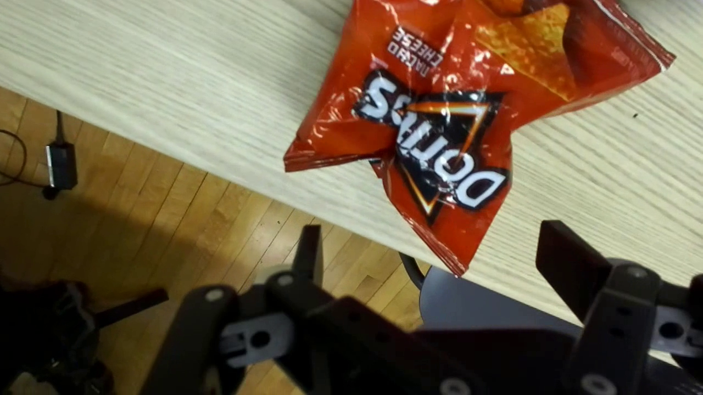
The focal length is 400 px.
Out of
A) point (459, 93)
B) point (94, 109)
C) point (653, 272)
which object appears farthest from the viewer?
point (94, 109)

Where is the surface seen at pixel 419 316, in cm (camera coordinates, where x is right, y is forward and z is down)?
(20.3, 127.0, 39.1)

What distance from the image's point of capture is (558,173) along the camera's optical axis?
235 millimetres

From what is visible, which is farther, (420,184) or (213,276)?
(213,276)

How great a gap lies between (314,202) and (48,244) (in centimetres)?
115.9

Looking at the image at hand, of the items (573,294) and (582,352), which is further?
(573,294)

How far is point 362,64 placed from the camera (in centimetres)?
16.1

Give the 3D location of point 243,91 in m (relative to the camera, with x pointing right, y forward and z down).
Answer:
(-0.056, 0.202, -0.051)

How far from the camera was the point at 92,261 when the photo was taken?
110.1 cm

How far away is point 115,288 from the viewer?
114.7cm

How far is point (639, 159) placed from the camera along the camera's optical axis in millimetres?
234

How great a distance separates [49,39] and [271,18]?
4.05 inches

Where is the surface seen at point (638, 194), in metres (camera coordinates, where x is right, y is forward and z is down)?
(0.173, 0.245, 0.001)

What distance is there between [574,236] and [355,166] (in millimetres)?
120

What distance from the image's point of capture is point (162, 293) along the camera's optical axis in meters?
1.151

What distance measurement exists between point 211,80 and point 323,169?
7.4 cm

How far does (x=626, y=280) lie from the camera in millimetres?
106

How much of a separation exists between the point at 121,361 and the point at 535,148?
1.467 m

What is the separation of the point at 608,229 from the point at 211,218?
974 mm

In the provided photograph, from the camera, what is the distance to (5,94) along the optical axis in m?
0.892

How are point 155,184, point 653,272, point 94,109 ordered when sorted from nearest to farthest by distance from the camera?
1. point 653,272
2. point 94,109
3. point 155,184

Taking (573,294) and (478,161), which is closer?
(573,294)

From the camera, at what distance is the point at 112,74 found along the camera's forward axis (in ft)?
0.639
